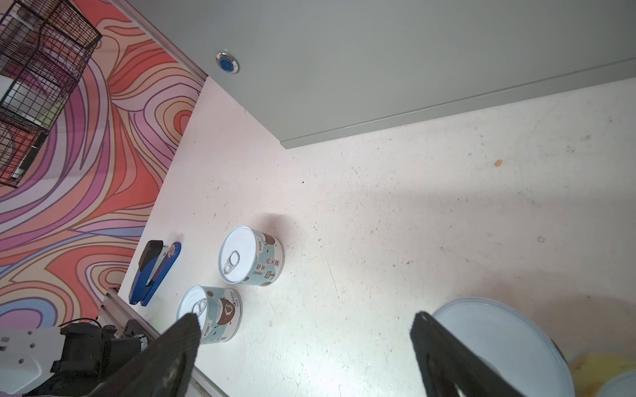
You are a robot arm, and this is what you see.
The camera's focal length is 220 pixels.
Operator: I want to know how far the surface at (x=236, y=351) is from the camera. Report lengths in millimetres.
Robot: Around 328 millimetres.
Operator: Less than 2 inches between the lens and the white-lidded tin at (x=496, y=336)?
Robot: no
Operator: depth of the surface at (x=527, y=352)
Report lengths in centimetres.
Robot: Maybe 13.6 centimetres.
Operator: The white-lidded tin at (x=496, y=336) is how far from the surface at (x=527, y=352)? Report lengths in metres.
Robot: The distance is about 0.015 metres.
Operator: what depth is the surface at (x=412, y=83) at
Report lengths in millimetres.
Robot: Looks like 247 millimetres.
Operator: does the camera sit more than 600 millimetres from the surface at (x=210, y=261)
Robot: no
